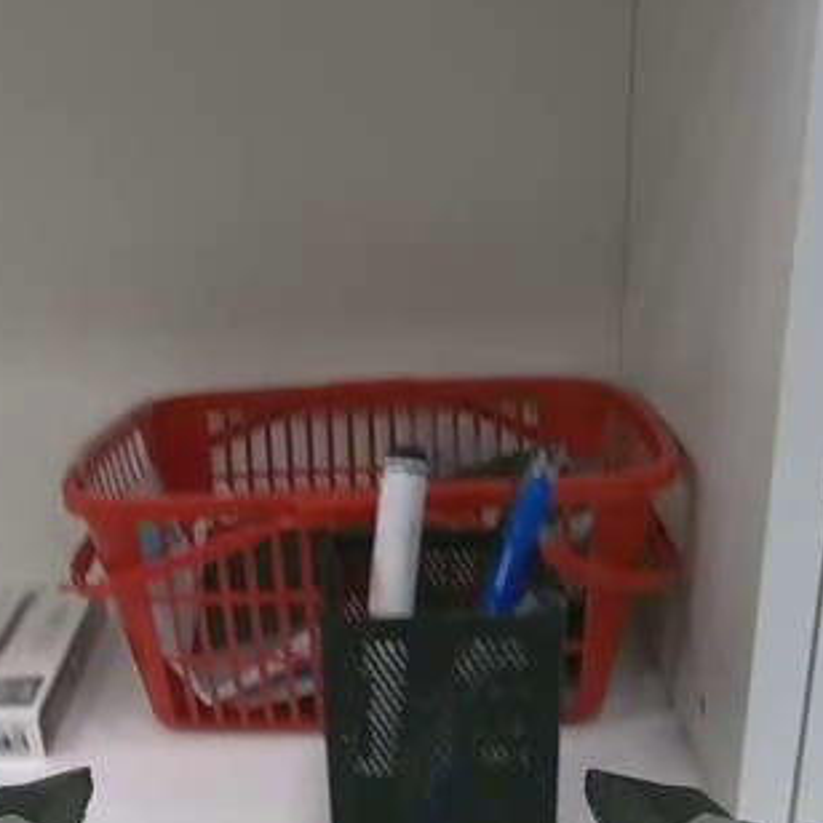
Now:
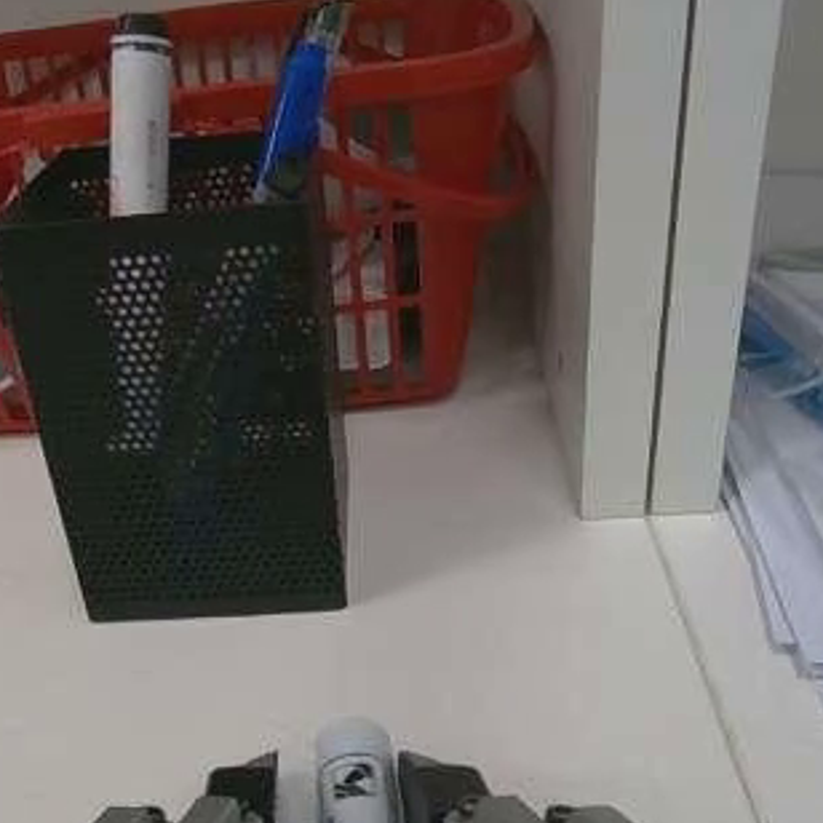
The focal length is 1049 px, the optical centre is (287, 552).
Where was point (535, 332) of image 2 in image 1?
[662, 667]
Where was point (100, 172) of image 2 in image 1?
[356, 550]
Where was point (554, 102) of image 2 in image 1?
[698, 505]
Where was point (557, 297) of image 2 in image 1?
[698, 652]
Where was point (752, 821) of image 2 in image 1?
out of view
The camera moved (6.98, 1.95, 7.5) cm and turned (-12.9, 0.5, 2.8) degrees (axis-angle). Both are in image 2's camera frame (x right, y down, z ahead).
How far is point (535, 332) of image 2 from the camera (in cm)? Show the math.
In image 1: (662, 667)
Lens distortion: small
Without the rotation = (662, 667) rotated by (12.9, -0.5, -2.8) degrees = (652, 412)
Disparity in x = 652 - 535 = 117 px
Pixels from centre = 652 - 287 = 365 px
Depth = (focal length * move right - pixels from centre * move ahead) / disparity = (1049 * 6.98 - 365 * 7.5) / 117 = (7322.02 - 2737.5) / 117 = 4584.52 / 117 = 39.2 cm
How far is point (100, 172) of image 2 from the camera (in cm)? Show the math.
In image 1: (356, 550)
Lens distortion: small
Without the rotation = (356, 550) rotated by (12.9, -0.5, -2.8) degrees = (342, 307)
Disparity in x = 342 - 100 = 242 px
Pixels from centre = 342 - 287 = 55 px
Depth = (focal length * move right - pixels from centre * move ahead) / disparity = (1049 * 6.98 - 55 * 7.5) / 242 = (7322.02 - 412.5) / 242 = 6909.52 / 242 = 28.6 cm
